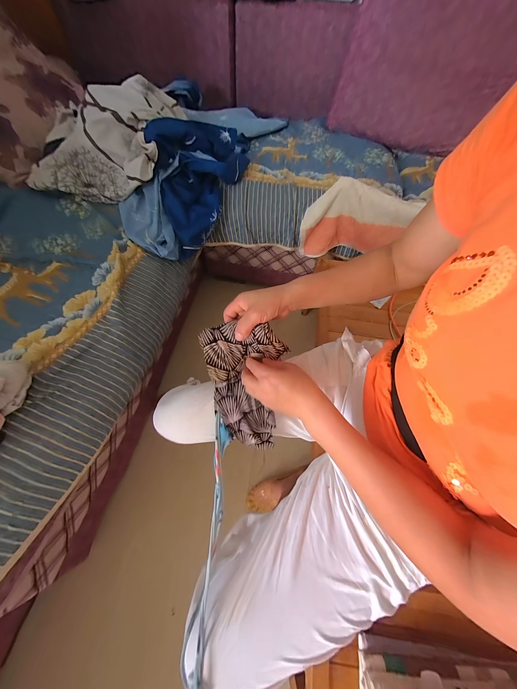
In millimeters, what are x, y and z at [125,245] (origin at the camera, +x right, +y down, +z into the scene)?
(-363, -271, 605)

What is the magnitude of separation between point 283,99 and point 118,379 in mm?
1355

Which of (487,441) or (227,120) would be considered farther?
(227,120)

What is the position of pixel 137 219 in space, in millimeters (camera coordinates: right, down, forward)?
(-347, -360, 637)

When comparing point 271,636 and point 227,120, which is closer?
point 271,636

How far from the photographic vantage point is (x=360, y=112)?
34.70 inches

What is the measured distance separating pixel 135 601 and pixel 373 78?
2467mm

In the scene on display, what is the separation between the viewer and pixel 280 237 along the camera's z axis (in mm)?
735

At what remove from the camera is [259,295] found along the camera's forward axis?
331 millimetres

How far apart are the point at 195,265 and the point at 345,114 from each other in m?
0.888

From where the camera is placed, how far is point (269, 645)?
0.267 meters

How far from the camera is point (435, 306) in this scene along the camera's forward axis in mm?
191

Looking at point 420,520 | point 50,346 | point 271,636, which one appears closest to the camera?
point 420,520

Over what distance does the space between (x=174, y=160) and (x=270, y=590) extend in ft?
3.330

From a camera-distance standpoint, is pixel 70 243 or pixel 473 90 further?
pixel 473 90

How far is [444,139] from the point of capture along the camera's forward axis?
0.853 metres

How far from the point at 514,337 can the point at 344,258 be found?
666 mm

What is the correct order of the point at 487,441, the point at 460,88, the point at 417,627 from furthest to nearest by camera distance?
the point at 460,88 → the point at 417,627 → the point at 487,441

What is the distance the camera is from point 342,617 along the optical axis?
0.902 feet

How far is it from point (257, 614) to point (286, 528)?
94 millimetres

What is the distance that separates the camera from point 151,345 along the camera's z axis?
1.849ft

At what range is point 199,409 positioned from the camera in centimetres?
36.5

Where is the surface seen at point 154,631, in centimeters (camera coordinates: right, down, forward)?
(-49.4, 136.5, 105.4)
